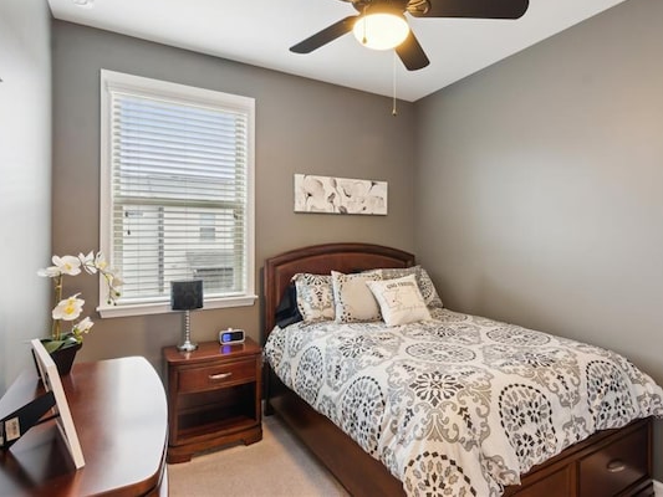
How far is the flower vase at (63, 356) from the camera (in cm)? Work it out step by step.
Edge pixels: (52, 359), (81, 343)
Physical size: about 13.3 cm
Size in pixels = sqrt((81 - 52)^2 + (359 - 343)^2) = 33 px
Focal length: about 390 px
Depth = focal length * physical size / size in pixels = 390 * 13.3 / 33 = 157.2 cm
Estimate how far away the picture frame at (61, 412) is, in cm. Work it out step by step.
Edge pixels: (36, 339), (82, 467)
Physical size: about 32.6 cm
Size in pixels = sqrt((82 - 36)^2 + (467 - 339)^2) = 136 px
Depth = focal length * physical size / size in pixels = 390 * 32.6 / 136 = 93.5 cm
